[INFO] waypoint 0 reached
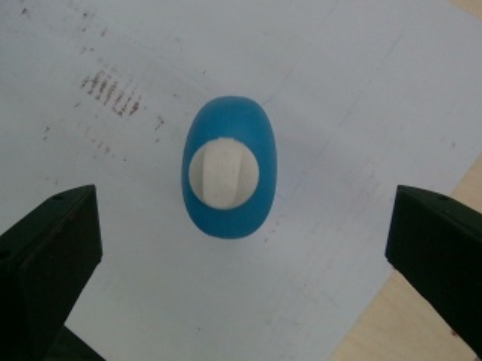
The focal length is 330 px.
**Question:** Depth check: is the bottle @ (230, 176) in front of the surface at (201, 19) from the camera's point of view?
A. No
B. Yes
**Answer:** B

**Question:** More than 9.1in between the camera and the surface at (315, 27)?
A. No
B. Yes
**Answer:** B

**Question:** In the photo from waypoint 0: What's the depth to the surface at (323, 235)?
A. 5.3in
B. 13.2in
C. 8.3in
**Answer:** B

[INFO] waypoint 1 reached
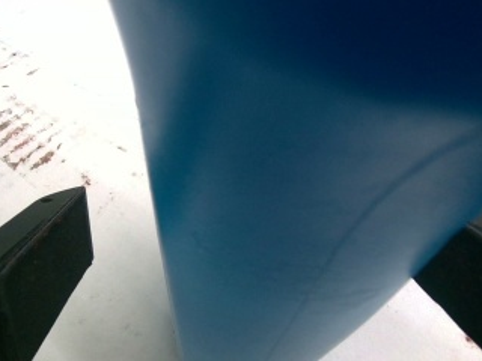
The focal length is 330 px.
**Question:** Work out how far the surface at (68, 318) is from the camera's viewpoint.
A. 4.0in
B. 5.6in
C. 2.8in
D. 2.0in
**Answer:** B

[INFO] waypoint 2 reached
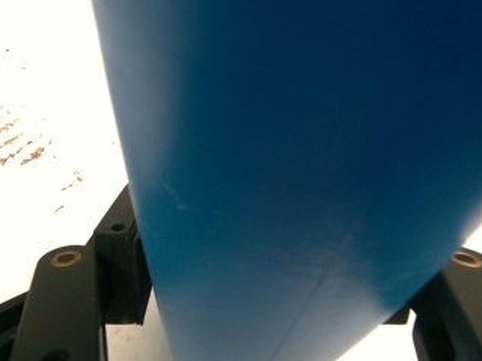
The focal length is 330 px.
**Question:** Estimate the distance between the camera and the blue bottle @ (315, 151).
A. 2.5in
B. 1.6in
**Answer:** B

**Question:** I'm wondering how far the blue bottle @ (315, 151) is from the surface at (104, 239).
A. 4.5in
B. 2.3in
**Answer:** B

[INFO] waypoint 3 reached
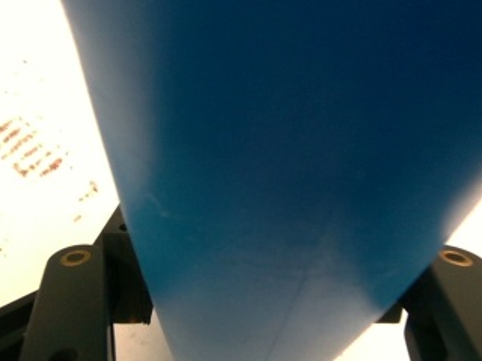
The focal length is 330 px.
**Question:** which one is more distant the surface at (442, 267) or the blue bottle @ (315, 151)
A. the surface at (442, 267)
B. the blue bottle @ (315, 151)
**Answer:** A

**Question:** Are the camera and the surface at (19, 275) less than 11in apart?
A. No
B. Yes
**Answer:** B

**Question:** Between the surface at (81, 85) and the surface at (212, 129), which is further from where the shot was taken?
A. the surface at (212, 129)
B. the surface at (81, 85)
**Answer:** B

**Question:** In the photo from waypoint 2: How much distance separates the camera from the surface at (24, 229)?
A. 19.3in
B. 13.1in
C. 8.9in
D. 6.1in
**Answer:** D

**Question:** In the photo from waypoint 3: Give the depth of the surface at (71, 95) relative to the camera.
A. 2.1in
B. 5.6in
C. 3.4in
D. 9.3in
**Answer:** D

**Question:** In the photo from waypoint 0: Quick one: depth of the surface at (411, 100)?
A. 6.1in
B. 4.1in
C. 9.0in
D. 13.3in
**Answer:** D

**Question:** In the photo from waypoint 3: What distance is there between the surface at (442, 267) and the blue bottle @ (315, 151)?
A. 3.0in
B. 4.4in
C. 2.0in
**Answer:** C

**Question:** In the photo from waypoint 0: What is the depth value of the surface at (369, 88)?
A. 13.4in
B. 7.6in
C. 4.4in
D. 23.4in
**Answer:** A

